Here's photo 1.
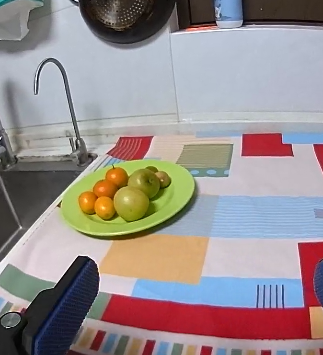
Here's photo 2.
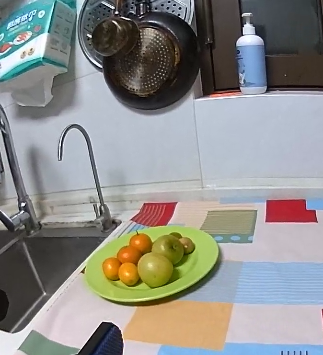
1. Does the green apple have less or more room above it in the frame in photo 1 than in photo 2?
Less
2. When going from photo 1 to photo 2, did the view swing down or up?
Up
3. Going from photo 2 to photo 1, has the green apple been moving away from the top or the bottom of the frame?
The bottom
